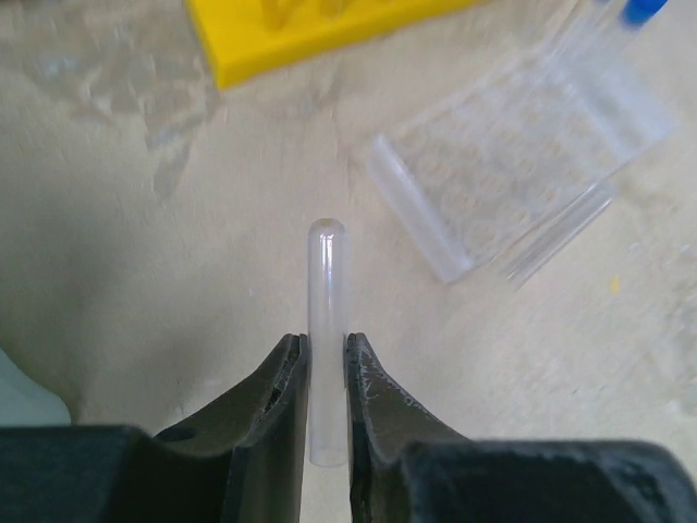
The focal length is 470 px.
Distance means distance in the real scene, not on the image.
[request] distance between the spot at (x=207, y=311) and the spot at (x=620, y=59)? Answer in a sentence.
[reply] The distance of the spot at (x=207, y=311) from the spot at (x=620, y=59) is about 27.5 cm.
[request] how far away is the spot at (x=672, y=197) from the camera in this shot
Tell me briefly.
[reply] The spot at (x=672, y=197) sits 25.9 cm from the camera.
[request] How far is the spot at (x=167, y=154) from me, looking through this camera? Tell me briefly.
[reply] The camera depth at the spot at (x=167, y=154) is 24.4 cm.
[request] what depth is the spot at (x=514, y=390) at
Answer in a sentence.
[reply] From where the picture was taken, the spot at (x=514, y=390) is about 23.0 cm away.
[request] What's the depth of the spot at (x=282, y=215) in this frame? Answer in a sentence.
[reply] The distance from the camera to the spot at (x=282, y=215) comes out to 24.2 cm.
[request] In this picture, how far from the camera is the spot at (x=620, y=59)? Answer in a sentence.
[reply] The photo places the spot at (x=620, y=59) at a depth of 27.6 cm.
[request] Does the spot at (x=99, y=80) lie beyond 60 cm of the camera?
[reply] No.
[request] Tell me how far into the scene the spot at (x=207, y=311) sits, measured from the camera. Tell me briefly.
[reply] The spot at (x=207, y=311) is at a depth of 22.9 cm.
